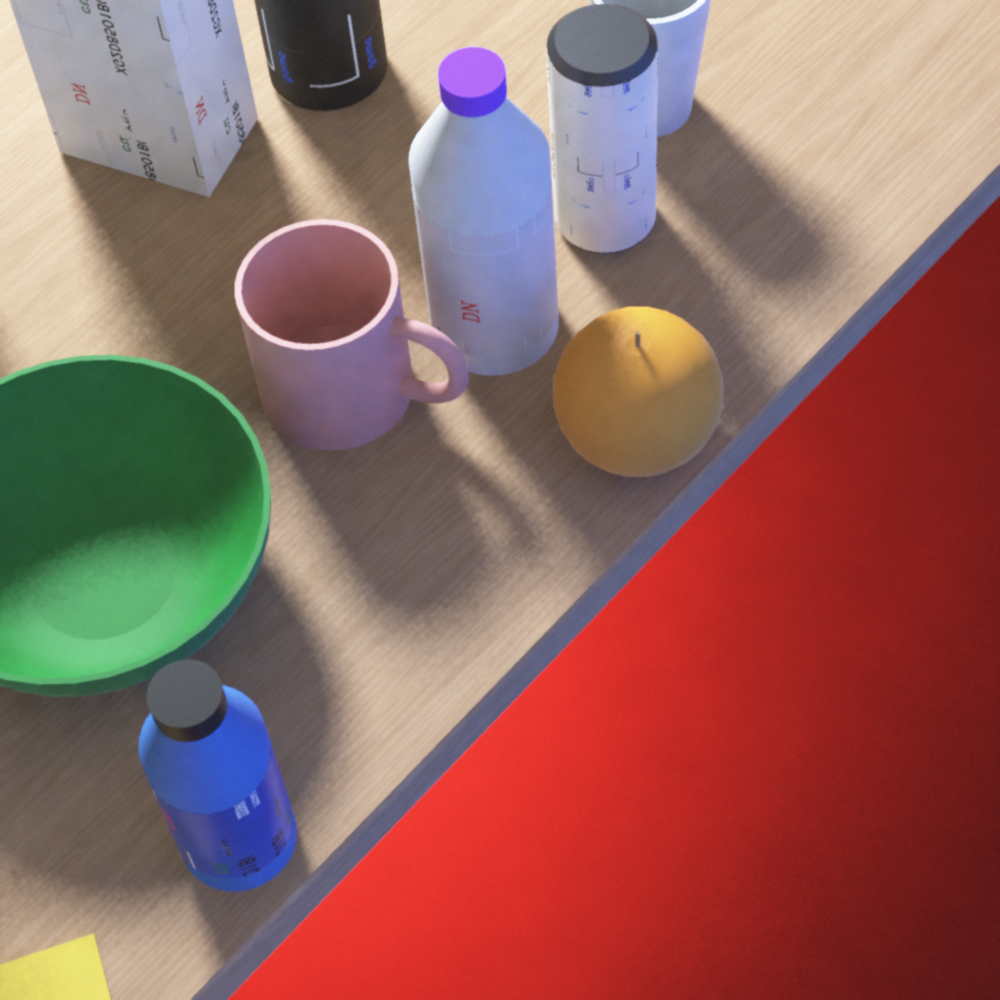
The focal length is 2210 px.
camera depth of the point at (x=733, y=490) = 188.3 centimetres
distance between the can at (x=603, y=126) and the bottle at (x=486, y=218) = 9.3 centimetres
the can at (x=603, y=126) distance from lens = 106.3 centimetres
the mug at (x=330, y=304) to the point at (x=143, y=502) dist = 13.9 centimetres
